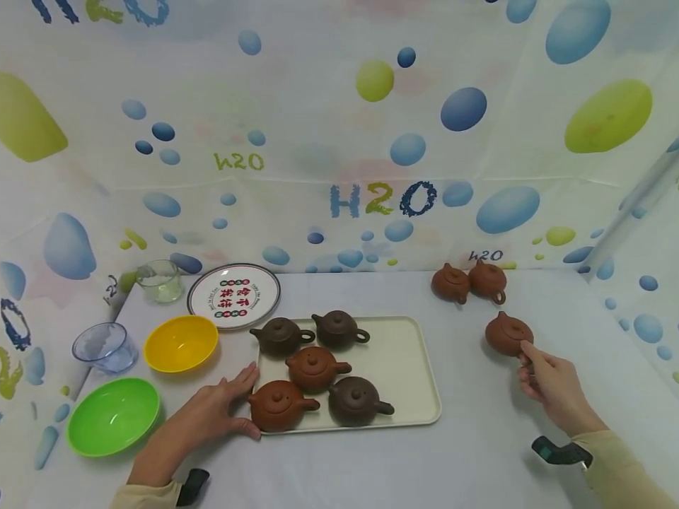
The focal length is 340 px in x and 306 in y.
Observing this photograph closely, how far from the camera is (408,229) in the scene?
0.678 metres

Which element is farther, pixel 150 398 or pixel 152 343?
pixel 152 343

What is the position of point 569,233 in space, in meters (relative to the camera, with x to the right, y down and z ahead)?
(0.473, -0.048, 0.682)

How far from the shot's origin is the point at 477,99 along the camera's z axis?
1.613 feet

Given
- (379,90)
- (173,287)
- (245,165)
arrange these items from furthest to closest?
(173,287), (245,165), (379,90)

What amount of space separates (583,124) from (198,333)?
73.3 centimetres

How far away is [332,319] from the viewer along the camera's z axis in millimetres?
587

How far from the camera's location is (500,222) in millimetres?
680

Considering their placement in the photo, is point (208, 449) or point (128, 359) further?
point (128, 359)

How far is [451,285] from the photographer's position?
2.251ft

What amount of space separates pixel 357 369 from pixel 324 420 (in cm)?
10.5

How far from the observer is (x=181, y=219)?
2.055 ft

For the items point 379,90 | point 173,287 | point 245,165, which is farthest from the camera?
point 173,287

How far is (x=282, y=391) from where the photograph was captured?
507 millimetres

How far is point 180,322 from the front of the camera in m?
0.592

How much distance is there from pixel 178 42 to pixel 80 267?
431 mm

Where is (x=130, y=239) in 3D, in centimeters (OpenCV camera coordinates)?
(-40.9, -3.3, 67.6)

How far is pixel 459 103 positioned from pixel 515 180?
0.683 feet

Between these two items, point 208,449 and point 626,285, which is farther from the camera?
point 626,285

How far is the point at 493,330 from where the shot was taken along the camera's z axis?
1.993 ft

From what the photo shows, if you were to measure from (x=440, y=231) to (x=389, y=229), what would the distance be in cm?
10.6

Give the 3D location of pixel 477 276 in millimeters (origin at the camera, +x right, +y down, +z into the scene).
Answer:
(291, 51, 706)

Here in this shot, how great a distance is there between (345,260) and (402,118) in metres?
0.348
